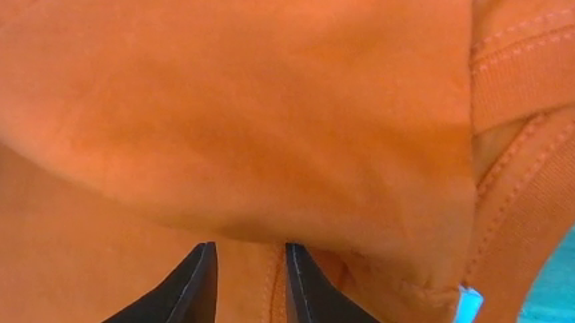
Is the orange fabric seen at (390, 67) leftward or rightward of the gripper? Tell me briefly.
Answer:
Right, I think.
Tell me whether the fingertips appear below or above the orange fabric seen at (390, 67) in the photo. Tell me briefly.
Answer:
In the photo, the fingertips are below the orange fabric seen at (390, 67).
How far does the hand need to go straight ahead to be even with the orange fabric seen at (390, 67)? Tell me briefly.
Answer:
4 centimetres or so.
